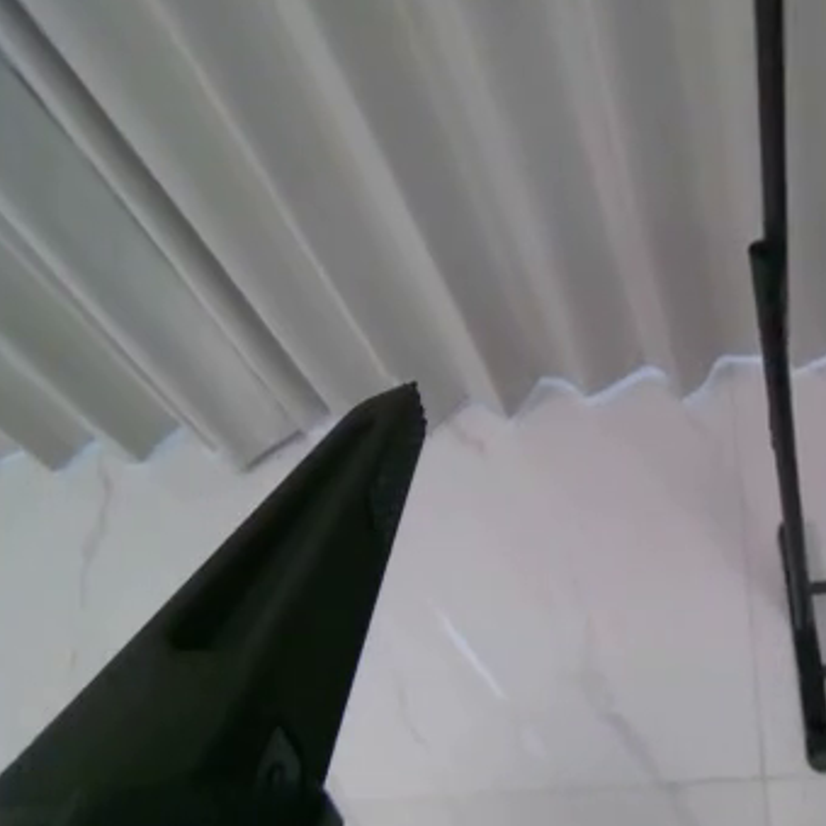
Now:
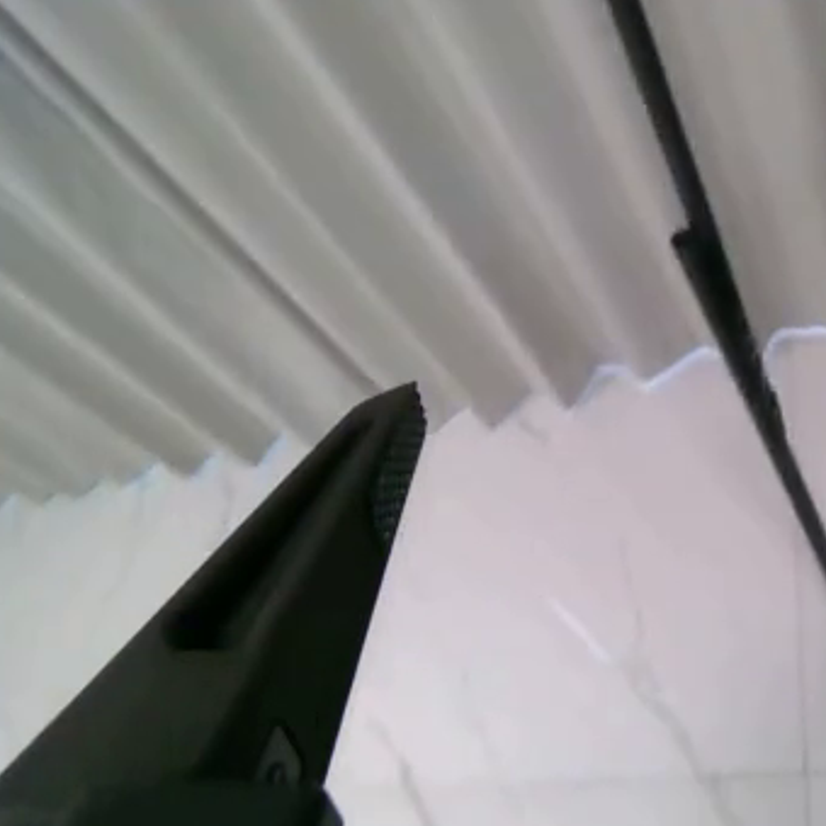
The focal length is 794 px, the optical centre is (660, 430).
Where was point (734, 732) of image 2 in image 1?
[693, 740]
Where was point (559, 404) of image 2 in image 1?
[500, 414]
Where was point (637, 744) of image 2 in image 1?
[593, 754]
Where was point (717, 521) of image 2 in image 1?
[668, 536]
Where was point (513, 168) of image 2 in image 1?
[500, 171]
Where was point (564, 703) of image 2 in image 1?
[513, 713]
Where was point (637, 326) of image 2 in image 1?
[591, 342]
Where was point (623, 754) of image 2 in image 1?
[578, 764]
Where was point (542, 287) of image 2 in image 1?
[503, 294]
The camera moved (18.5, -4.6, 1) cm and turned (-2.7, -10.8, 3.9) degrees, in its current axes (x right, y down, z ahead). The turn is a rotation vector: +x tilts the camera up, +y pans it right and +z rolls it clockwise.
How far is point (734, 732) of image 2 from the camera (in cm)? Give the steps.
Same point in image 1: (693, 740)
Lens distortion: small
Corrected for the turn = (693, 740) rotated by (2.7, 10.8, -3.9) degrees = (864, 698)
Disparity in x = 864 - 734 = 130 px
Pixels from centre = 864 - 660 = 204 px
Depth = (focal length * move right - pixels from centre * move ahead) / disparity = (794 * 18.5 - 204 * 1) / 130 = (14689 - 204) / 130 = 14485 / 130 = 111.4 cm
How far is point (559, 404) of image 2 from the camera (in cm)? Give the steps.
Same point in image 1: (500, 414)
Lens distortion: small
Corrected for the turn = (500, 414) rotated by (2.7, 10.8, -3.9) degrees = (650, 383)
Disparity in x = 650 - 559 = 91 px
Pixels from centre = 650 - 660 = -10 px
Depth = (focal length * move right - pixels from centre * move ahead) / disparity = (794 * 18.5 - (-10) * 1) / 91 = (14689 - (-10)) / 91 = 14699 / 91 = 161.5 cm
